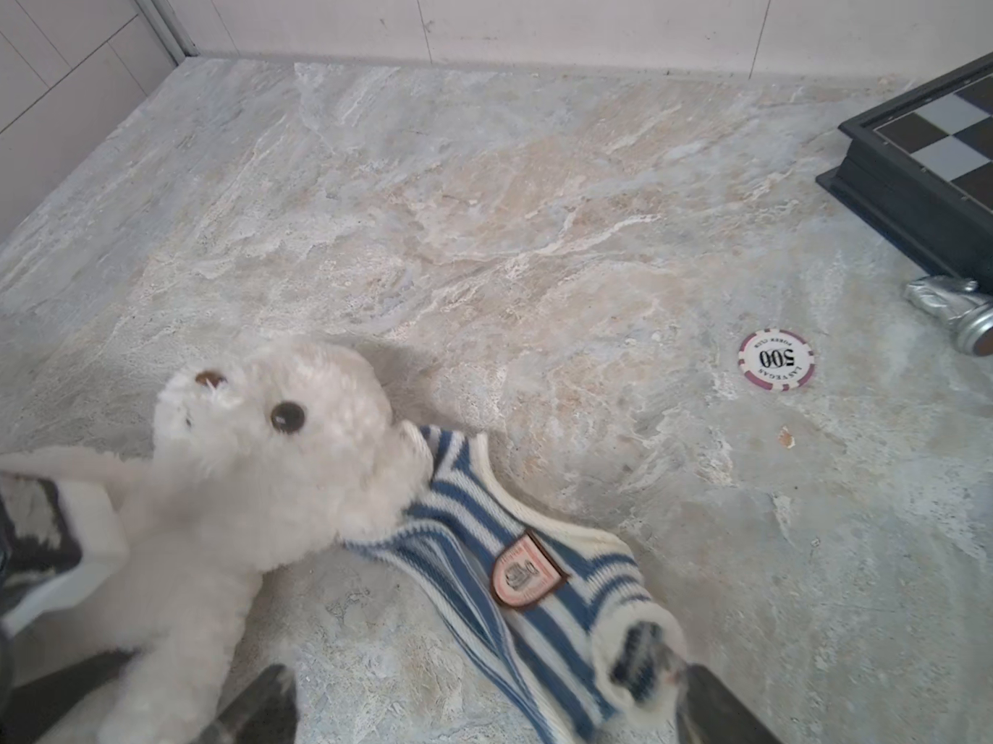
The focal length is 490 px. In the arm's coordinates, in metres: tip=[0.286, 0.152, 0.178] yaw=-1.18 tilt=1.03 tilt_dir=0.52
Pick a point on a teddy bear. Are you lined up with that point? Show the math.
Teddy bear: at (256, 475)
Going straight down, the gripper lands at: (541, 719)
Offset right in the picture ≈ -0.128 m
Offset up in the picture ≈ 0.097 m
Picture right, in the arm's axes = (cos(yaw), sin(yaw)) = (cos(-1.18), sin(-1.18)) = (0.381, -0.925)
Picture up, in the arm's axes = (-sin(yaw), cos(yaw)) = (0.925, 0.381)
Move = offset right * picture right + offset up * picture up = -0.128 * (0.381, -0.925) + 0.097 * (0.925, 0.381) = (0.041, 0.155) m
Goal = tip + move = (0.286, 0.152) + (0.041, 0.155) = (0.327, 0.307) m
Length of the move = sqrt(0.041^2 + 0.155^2) = 0.160 m
Lined up (within 0.02 m)? 0.160 >= 0.02, so no
